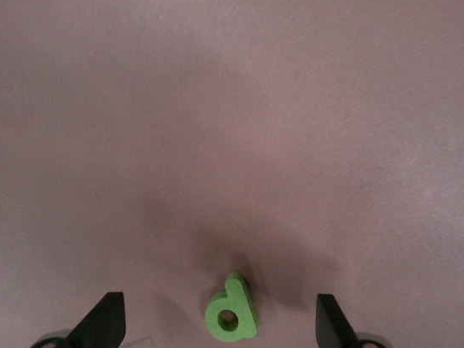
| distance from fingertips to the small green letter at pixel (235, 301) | 1.3 centimetres |
